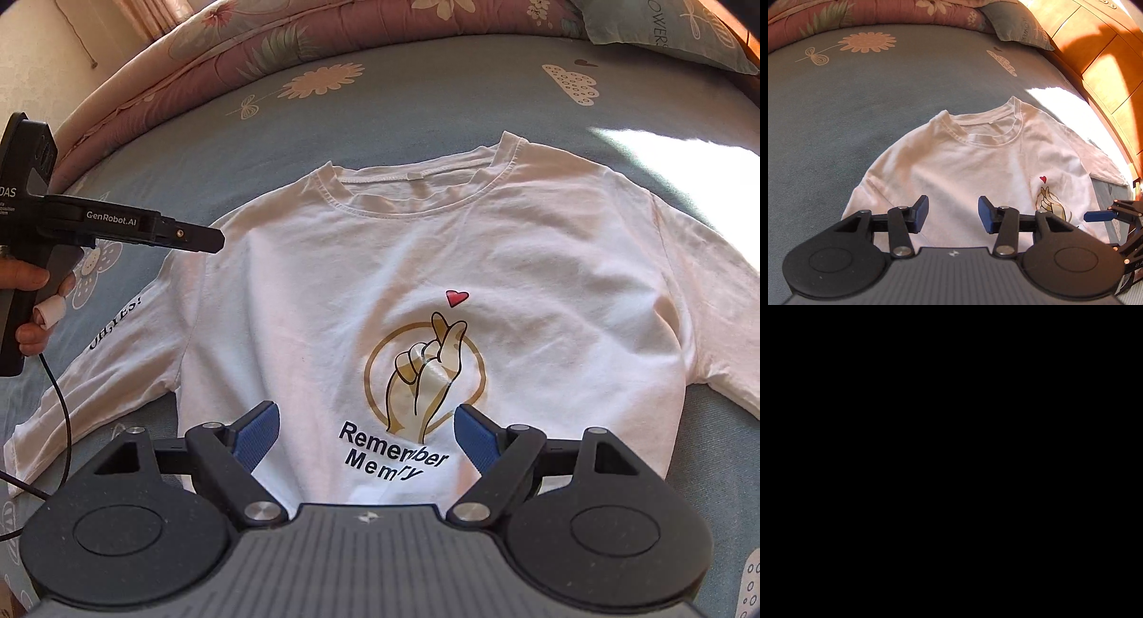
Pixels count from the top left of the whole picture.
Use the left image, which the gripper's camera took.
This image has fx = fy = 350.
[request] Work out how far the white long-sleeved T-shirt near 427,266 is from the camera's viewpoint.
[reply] 25.2 cm.
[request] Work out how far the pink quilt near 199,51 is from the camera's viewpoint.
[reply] 54.3 cm.
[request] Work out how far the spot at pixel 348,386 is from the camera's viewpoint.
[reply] 22.1 cm.
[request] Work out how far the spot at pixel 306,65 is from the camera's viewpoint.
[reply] 57.4 cm.
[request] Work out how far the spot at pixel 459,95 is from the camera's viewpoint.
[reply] 37.1 cm.
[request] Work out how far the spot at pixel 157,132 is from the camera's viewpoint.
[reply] 65.0 cm.
